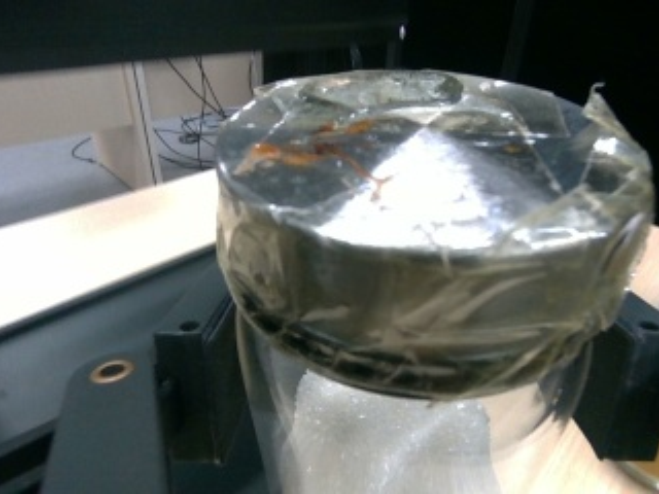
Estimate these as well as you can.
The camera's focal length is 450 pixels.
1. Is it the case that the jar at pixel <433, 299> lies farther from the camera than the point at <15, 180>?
No.
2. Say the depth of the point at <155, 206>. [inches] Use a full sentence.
From the viewpoint of this photo, the point at <155, 206> is 19.1 in away.
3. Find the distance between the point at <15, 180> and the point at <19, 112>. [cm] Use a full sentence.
The real-world distance between the point at <15, 180> and the point at <19, 112> is approximately 71.6 cm.
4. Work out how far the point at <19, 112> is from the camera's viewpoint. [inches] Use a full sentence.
The estimated depth of the point at <19, 112> from the camera is 55.1 in.
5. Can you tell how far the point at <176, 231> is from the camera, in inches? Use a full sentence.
In this image, the depth of the point at <176, 231> is roughly 17.4 in.
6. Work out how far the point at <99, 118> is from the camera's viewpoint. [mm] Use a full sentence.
Relative to the camera, the point at <99, 118> sits at a depth of 1556 mm.
